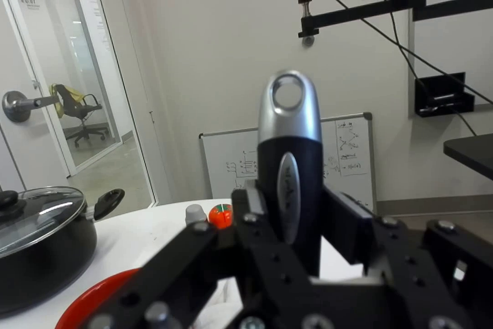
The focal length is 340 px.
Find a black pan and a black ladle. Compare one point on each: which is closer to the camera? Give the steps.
Black pan: at (25, 269), depth: about 48.2 cm
Black ladle: at (289, 183), depth: about 14.9 cm
Comparison: 14.9 < 48.2
Closer to the camera: black ladle
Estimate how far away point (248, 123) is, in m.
1.979
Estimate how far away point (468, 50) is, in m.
1.633
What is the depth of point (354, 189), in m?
2.038
